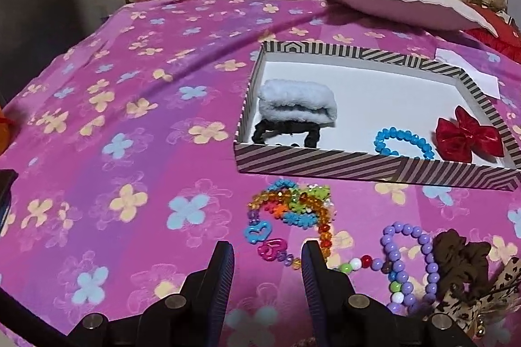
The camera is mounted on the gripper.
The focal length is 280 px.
1. Suppose a light puff of air blows the red bow slightly toward the camera's left. Do the red bow and the white scrunchie at pixel (298, 102) end up further apart or closer together?
(A) closer together
(B) further apart
(A)
2. To swap the places of the white scrunchie at pixel (298, 102) and the red bow, which way in the image must the red bow move, right or left?
(A) right
(B) left
(B)
